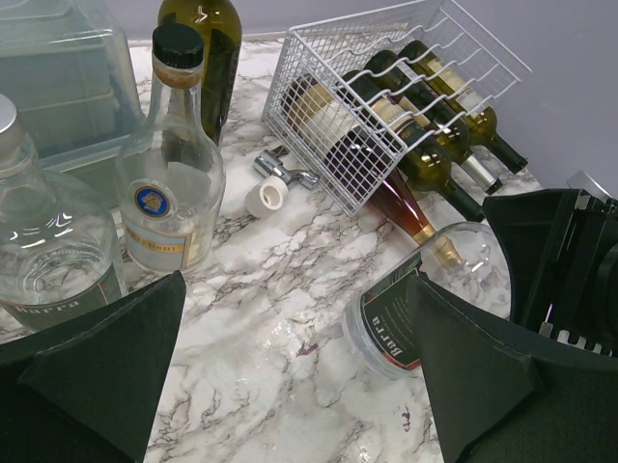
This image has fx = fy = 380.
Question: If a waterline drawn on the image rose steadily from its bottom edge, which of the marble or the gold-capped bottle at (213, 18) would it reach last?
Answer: The gold-capped bottle

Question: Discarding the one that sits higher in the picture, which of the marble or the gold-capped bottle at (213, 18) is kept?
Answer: The marble

